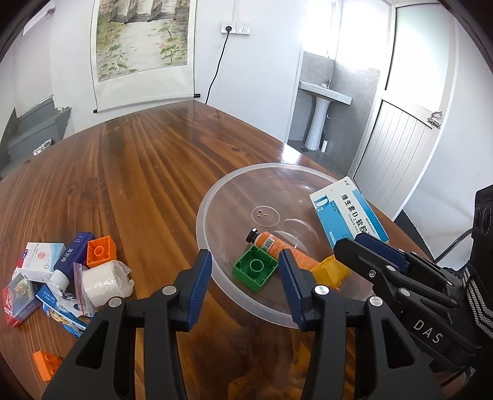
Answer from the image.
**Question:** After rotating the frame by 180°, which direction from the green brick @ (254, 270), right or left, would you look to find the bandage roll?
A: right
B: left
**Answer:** A

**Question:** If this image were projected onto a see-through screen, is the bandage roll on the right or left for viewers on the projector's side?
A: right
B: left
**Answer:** B

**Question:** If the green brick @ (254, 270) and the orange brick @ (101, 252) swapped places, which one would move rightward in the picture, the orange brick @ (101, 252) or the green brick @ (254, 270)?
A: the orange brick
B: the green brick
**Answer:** A

